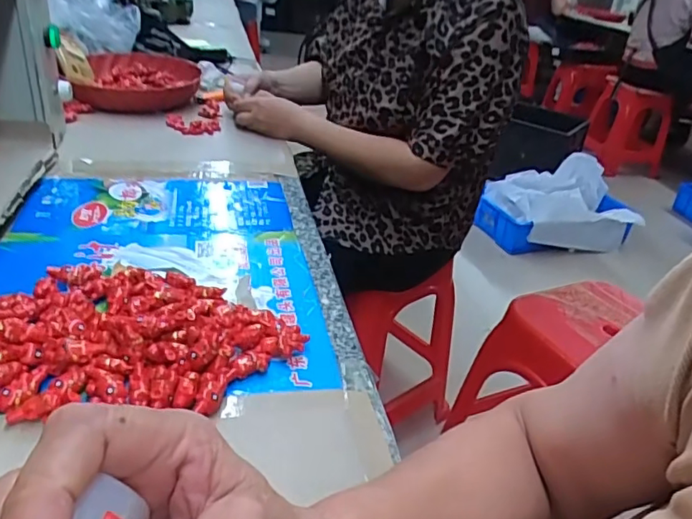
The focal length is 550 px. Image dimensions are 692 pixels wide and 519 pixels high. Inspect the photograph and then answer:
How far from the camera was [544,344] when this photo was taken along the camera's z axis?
98.2cm

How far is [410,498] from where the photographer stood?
27.3 cm

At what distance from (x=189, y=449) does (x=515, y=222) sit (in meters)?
2.080

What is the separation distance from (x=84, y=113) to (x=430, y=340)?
920mm

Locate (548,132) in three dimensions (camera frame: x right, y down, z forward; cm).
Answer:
(95.2, -59.8, 259.9)

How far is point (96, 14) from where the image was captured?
3.315ft

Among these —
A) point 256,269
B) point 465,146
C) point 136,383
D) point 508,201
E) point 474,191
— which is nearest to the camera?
point 136,383

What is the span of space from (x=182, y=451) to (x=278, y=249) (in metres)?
0.414

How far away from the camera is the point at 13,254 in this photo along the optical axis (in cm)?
52.4

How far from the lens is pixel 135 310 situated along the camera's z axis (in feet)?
1.412

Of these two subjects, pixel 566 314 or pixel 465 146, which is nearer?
pixel 465 146

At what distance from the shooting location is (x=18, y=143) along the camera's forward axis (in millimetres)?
700

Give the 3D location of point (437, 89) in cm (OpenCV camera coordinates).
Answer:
(13.8, -25.6, 83.4)

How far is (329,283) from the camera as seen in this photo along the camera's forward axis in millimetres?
560

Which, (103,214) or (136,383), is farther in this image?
(103,214)

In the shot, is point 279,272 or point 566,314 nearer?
point 279,272

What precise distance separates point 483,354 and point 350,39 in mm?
635

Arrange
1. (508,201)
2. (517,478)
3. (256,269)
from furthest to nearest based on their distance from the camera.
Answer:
(508,201) → (256,269) → (517,478)

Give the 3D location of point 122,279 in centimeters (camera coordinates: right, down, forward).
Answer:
(-18.6, 1.6, 45.9)

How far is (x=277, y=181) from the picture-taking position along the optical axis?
0.753 metres

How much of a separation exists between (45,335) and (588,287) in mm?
964

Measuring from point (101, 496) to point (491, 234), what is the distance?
7.040 feet

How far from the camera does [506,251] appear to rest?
2.215 meters
